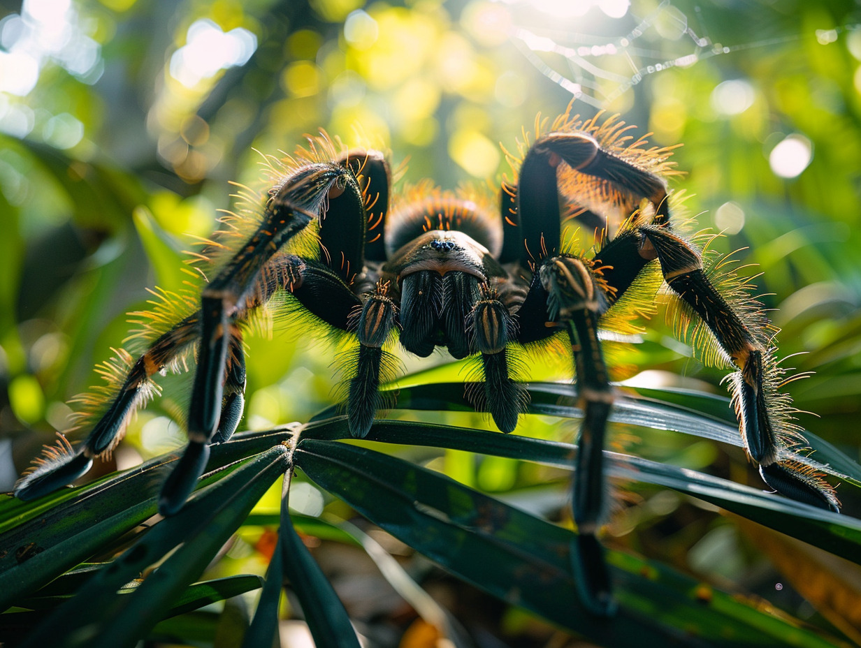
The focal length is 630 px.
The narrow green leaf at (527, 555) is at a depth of 105 mm.
